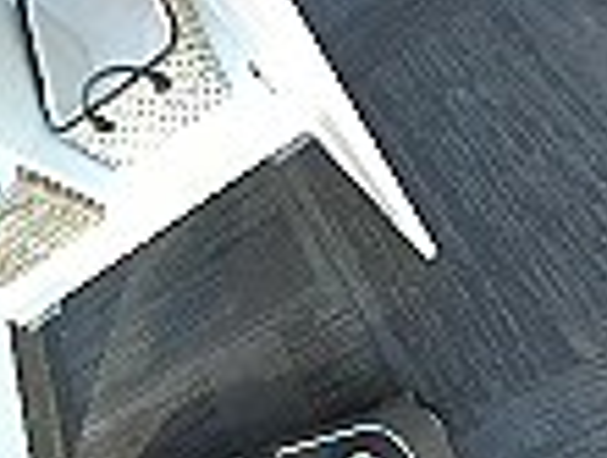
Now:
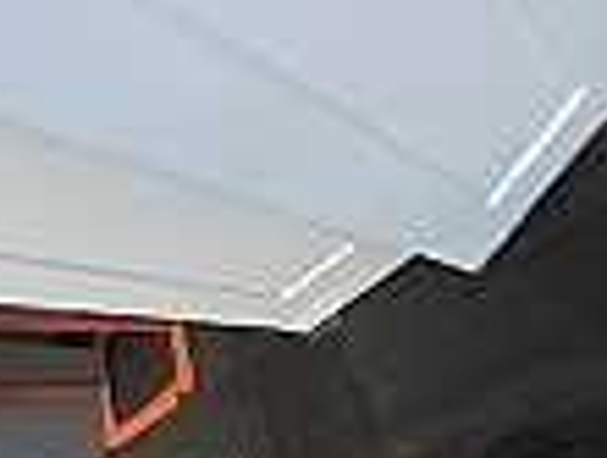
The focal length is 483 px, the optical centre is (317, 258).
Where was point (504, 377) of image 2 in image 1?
[182, 359]
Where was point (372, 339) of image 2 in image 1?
[83, 329]
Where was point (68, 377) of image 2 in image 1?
out of view
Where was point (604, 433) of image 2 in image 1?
[244, 398]
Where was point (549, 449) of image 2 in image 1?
[206, 416]
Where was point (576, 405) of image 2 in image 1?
[229, 378]
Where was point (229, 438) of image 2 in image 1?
out of view
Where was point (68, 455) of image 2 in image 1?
out of view
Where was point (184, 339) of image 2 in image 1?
out of view
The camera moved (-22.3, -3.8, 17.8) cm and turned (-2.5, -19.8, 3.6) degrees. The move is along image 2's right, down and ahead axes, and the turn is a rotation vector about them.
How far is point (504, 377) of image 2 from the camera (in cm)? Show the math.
Same point in image 1: (182, 359)
Lens distortion: small
Without the rotation = (182, 359) rotated by (2.5, 19.8, -3.6) degrees = (358, 337)
Shift in x = 358 - 504 = -146 px
Pixels from centre = 358 - 317 = 41 px
Depth = (focal length × move right - pixels from centre × move ahead) / shift = (483 × (-22.3) - 41 × 17.8) / (-146) = (-10770.9 - 729.8) / (-146) = -11500.7 / (-146) = 78.8 cm
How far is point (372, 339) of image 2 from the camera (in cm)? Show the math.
Same point in image 1: (83, 329)
Lens distortion: small
Without the rotation = (83, 329) rotated by (2.5, 19.8, -3.6) degrees = (270, 310)
Shift in x = 270 - 372 = -102 px
Pixels from centre = 270 - 317 = -47 px
Depth = (focal length × move right - pixels from centre × move ahead) / shift = (483 × (-22.3) - (-47) × 17.8) / (-102) = (-10770.9 - (-836.6)) / (-102) = -9934.3 / (-102) = 97.4 cm
